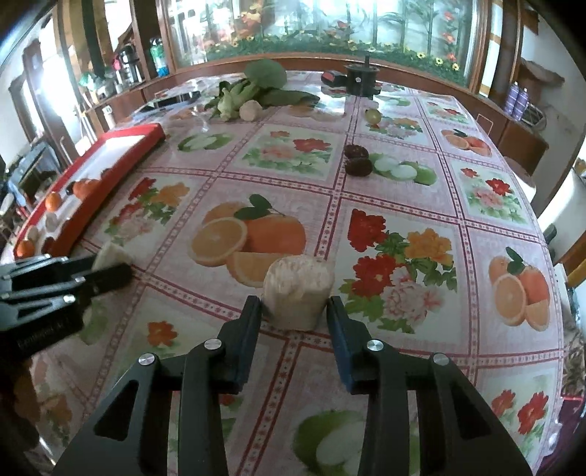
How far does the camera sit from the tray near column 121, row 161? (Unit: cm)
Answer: That's 21.0 centimeters.
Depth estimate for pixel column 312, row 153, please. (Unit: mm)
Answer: The camera is 228 millimeters from pixel column 312, row 153.
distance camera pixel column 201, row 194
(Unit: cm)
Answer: It's roughly 19.8 centimeters from the lens.
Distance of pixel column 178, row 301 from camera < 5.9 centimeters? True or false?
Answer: False.
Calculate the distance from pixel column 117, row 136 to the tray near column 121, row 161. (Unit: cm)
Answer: My estimate is 17.7 centimeters.
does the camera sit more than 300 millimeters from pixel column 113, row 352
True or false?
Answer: False.
